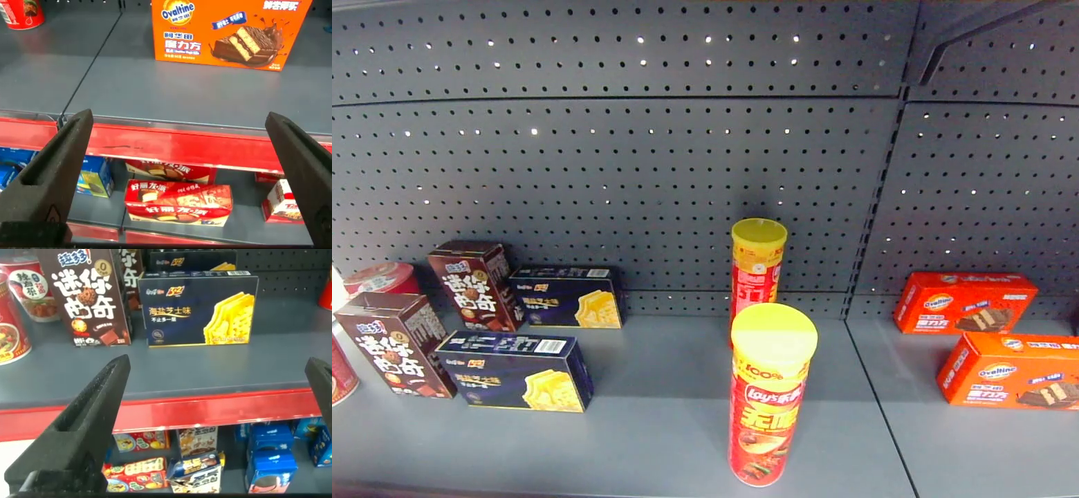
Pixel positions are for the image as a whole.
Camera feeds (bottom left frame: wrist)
Query: Can I get the width of the navy box near (201, 311)? (in meters)
Result: 0.096 m
Query: Give me a length estimate for the navy box near (201, 311). (in meters)
Result: 0.149 m
